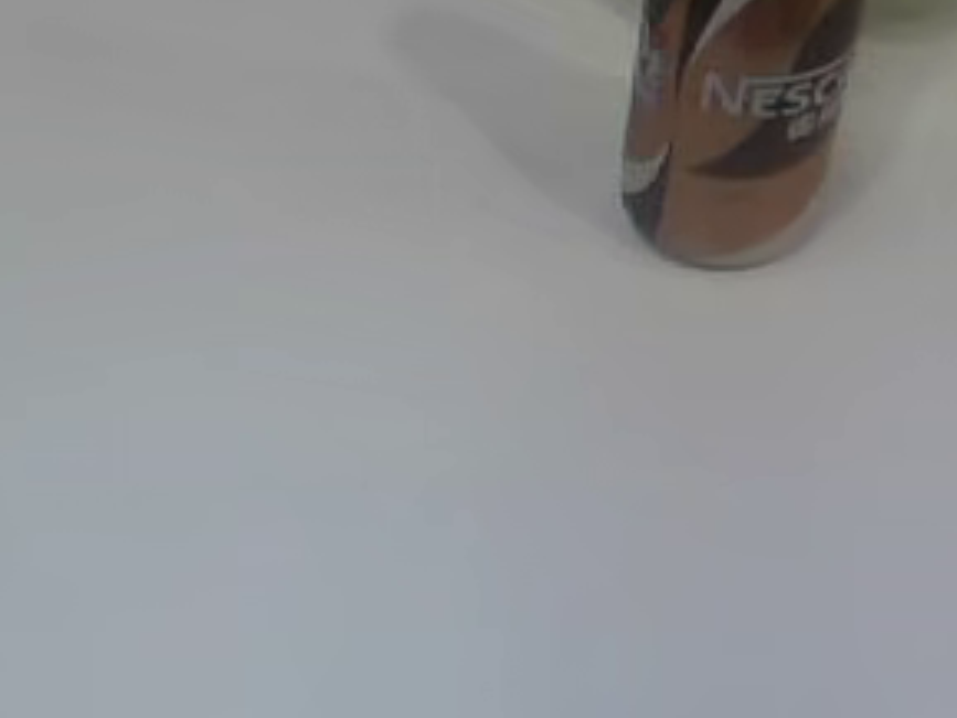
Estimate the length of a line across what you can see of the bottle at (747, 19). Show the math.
Physical size: about 5.9 cm
Opposite edges: (644, 4), (856, 36)
Size in pixels = sqrt((856 - 644)^2 + (36 - 4)^2) = 214 px
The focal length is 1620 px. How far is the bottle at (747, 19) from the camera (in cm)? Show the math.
Distance = focal length * physical size / size in pixels = 1620 * 5.9 / 214 = 44.7 cm
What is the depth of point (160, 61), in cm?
54.0
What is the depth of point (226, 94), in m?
0.530
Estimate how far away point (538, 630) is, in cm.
40.6
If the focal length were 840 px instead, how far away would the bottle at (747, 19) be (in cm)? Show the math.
Distance = focal length * physical size / size in pixels = 840 * 5.9 / 214 = 23.2 cm
